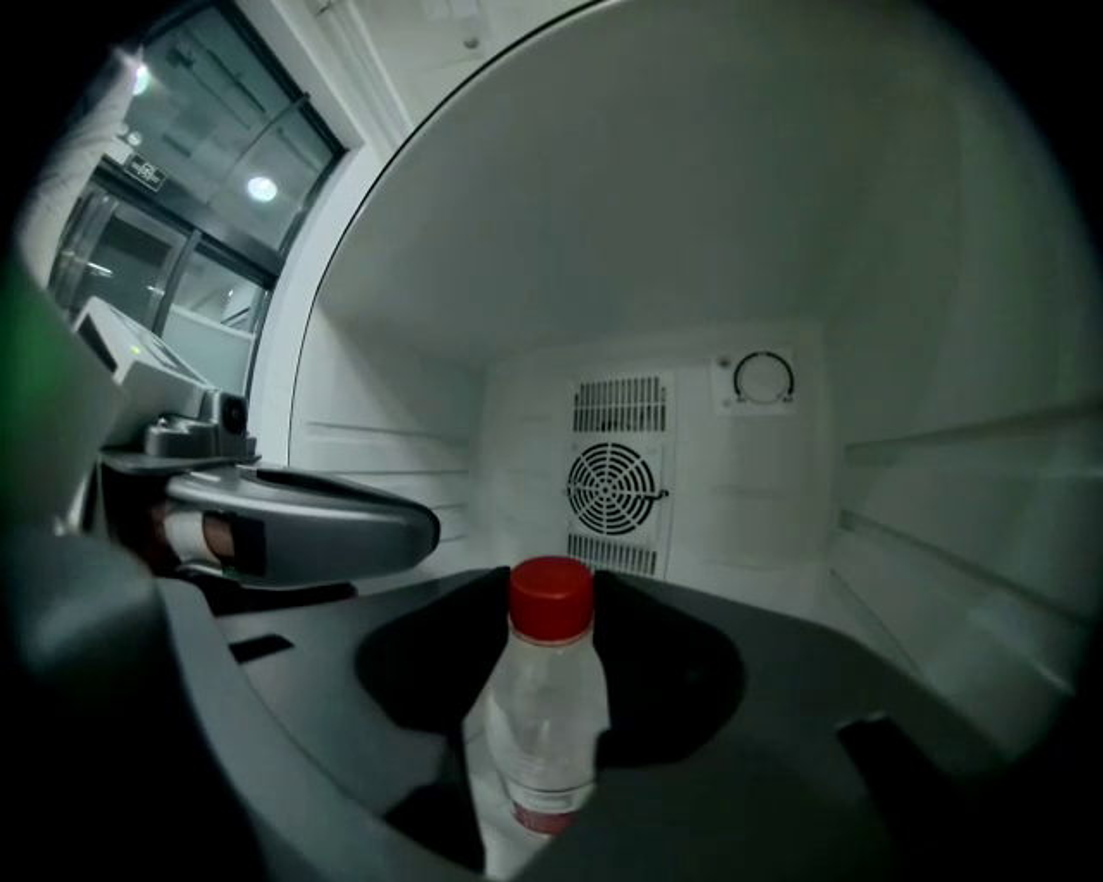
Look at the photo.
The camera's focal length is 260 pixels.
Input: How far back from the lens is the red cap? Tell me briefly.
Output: Approximately 8.1 centimetres.
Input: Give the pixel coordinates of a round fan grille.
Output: 616,484
